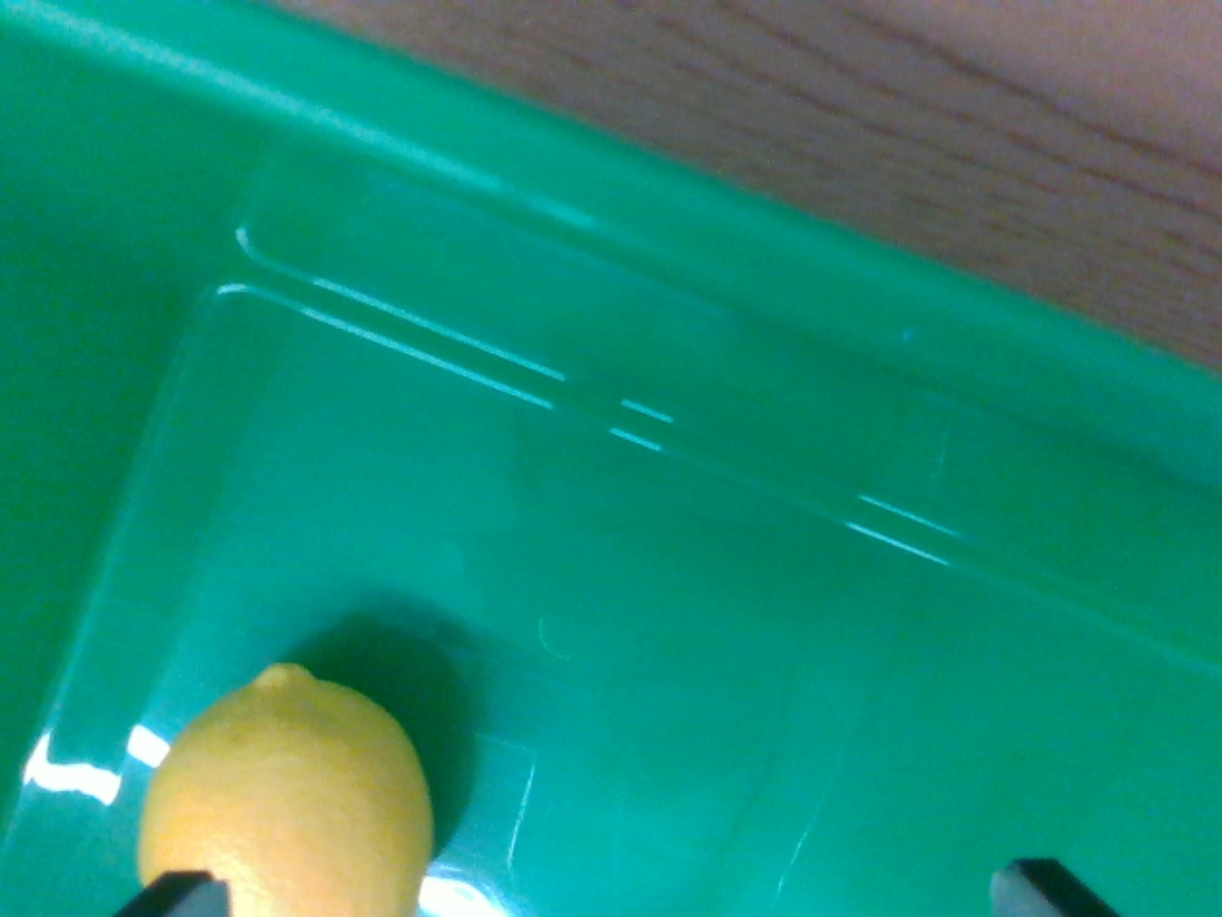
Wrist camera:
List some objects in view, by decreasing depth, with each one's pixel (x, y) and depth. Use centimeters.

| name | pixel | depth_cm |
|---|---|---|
| green plastic bin | [701, 547] | 25.0 |
| yellow lemon | [296, 791] | 20.7 |

